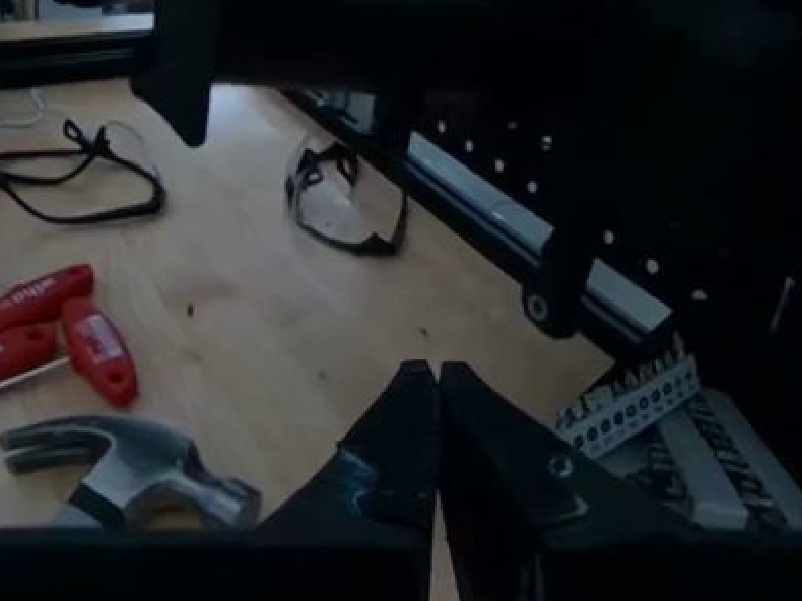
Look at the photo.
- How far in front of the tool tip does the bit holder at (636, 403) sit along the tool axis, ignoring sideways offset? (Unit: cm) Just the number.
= 14.1
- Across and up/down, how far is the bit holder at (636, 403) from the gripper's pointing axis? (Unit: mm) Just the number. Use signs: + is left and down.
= (-101, 90)
